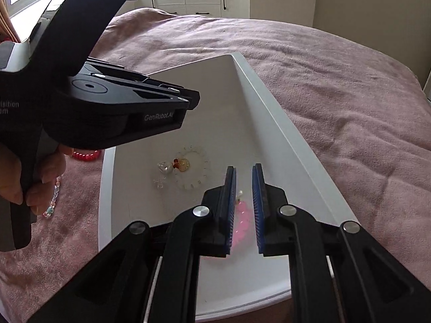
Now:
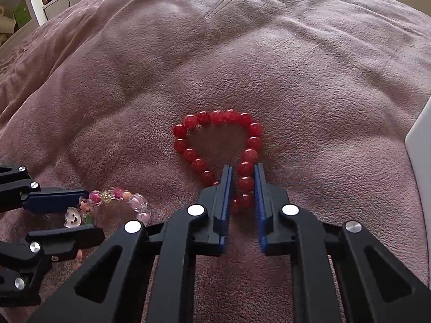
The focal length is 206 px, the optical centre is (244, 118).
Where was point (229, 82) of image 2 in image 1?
hidden
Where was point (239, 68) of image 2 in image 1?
hidden
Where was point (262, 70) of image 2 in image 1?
hidden
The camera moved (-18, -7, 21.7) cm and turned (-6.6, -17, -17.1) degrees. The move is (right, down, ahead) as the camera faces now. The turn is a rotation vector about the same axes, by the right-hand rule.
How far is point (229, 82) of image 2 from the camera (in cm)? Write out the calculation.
Match in image 1: hidden, so can't triangulate
Estimated depth ≈ 15.8 cm
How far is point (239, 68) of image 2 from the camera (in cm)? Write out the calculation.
Match in image 1: hidden, so can't triangulate
Estimated depth ≈ 16.8 cm
